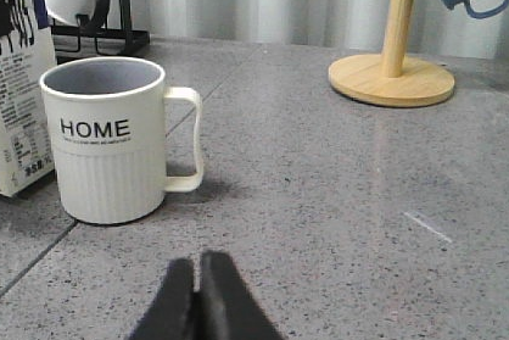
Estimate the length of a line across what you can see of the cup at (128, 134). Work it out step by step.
Real size ≈ 11.5 cm
Edges: (114, 56), (143, 215)
Size in the image = √((143 - 114)² + (215 - 56)²) = 162 px
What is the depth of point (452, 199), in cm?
42.9
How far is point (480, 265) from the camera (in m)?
0.36
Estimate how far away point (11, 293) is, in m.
0.35
